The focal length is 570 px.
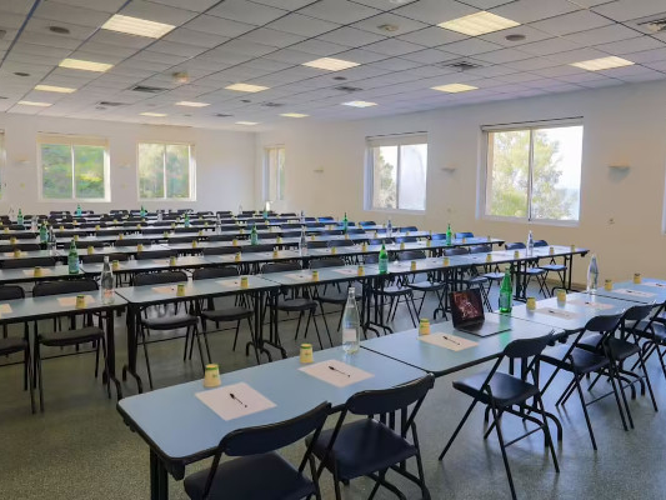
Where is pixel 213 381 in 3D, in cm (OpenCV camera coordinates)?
(-53, 59, 260)

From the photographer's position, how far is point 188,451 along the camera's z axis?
2.00 meters

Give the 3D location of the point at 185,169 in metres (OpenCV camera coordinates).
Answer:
(-4.59, -2.55, 18.53)

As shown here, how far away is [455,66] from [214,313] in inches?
186

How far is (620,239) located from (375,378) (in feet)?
24.3

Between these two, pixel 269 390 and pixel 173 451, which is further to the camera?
pixel 269 390

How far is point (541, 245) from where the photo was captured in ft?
27.1

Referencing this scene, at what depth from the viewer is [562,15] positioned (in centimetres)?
512

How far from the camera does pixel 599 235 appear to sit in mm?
8911

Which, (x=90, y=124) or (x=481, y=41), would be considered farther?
(x=90, y=124)

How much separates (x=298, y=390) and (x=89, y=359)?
11.6ft

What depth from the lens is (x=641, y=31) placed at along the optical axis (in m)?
5.49

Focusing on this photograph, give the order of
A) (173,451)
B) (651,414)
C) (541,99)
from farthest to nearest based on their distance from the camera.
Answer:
(541,99)
(651,414)
(173,451)

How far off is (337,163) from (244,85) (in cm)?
532

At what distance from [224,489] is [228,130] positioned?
17.2 m

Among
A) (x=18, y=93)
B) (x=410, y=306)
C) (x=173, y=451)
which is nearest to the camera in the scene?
(x=173, y=451)

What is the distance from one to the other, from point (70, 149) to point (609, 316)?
1633 cm

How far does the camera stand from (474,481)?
309 centimetres

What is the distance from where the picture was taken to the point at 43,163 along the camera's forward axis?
53.8ft

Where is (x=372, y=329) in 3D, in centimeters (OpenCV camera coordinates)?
(43, 84, 598)

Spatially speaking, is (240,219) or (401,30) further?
(240,219)

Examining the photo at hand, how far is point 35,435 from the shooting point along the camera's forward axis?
12.6 ft

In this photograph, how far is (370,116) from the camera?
13.6 metres
